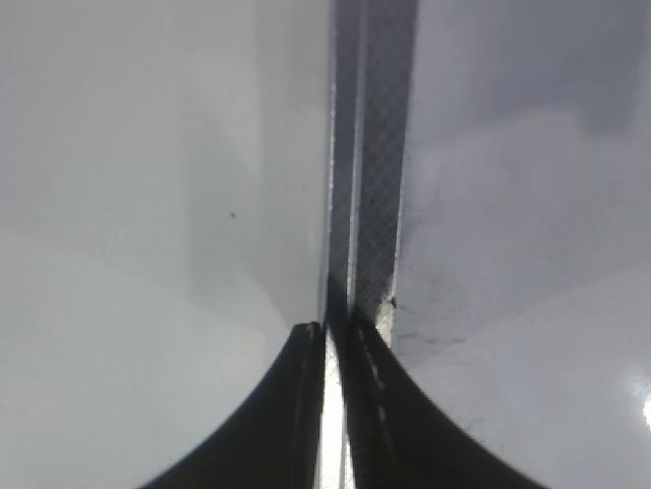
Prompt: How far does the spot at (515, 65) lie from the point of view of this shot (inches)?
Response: 4.0 inches

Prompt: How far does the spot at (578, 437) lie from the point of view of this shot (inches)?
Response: 5.2 inches

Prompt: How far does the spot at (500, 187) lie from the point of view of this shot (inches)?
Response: 4.3 inches

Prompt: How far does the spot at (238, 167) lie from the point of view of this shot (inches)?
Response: 4.4 inches

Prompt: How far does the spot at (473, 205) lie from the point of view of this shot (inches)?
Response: 4.4 inches

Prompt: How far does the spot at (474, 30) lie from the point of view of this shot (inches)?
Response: 3.9 inches

